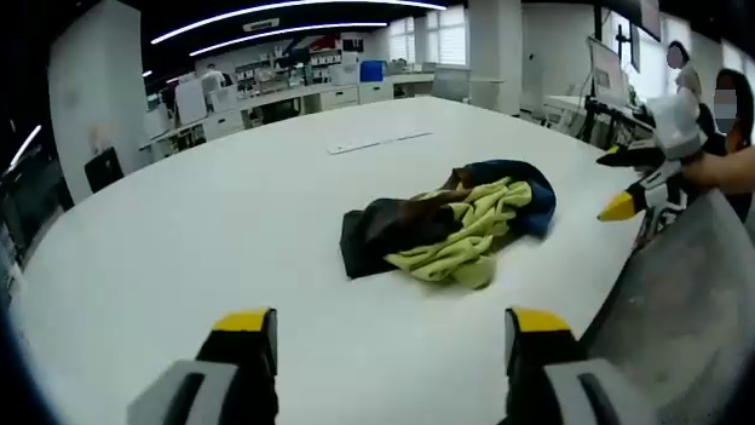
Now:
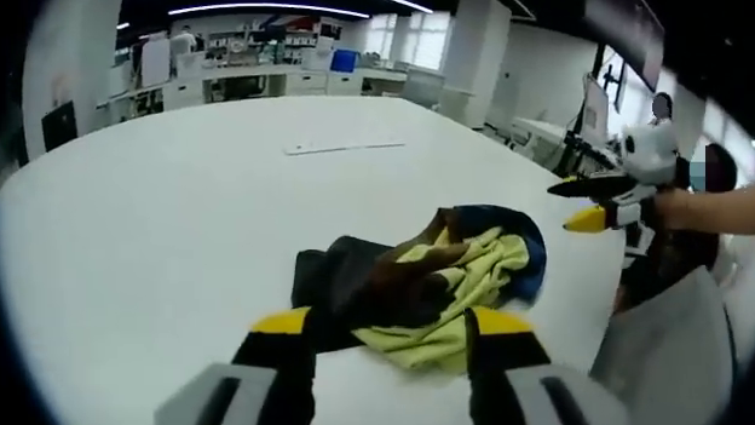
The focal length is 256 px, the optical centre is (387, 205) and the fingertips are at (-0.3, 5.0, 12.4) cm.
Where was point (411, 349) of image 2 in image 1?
[430, 263]
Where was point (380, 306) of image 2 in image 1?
[405, 237]
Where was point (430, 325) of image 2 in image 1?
[442, 242]
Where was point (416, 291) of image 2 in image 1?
[430, 218]
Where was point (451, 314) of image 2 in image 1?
[460, 235]
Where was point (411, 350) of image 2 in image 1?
[430, 264]
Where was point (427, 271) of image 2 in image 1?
[438, 205]
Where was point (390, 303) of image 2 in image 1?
[411, 232]
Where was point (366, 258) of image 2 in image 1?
[394, 207]
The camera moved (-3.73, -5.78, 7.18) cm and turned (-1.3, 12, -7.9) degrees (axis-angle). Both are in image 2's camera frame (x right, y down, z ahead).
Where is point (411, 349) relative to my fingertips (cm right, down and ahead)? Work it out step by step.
Match in image 1: (430, 263)
Lens distortion: too large to triangulate
Depth by eye ≈ 17.9 cm
Right of the camera ≈ 1.9 cm
Down from the camera ≈ 11.4 cm
From the fingertips = (right, down, depth) - fingertips = (1.9, 11.4, 17.9) - (-0.3, 5.0, 12.4) = (2.2, 6.4, 5.5) cm
Between the fingers? no
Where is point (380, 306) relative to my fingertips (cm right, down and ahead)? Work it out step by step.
Match in image 1: (405, 237)
Lens distortion: too large to triangulate
Depth by eye ≈ 19.4 cm
Right of the camera ≈ -0.6 cm
Down from the camera ≈ 8.2 cm
From the fingertips = (right, down, depth) - fingertips = (-0.6, 8.2, 19.4) - (-0.3, 5.0, 12.4) = (-0.3, 3.2, 7.0) cm
Between the fingers? no
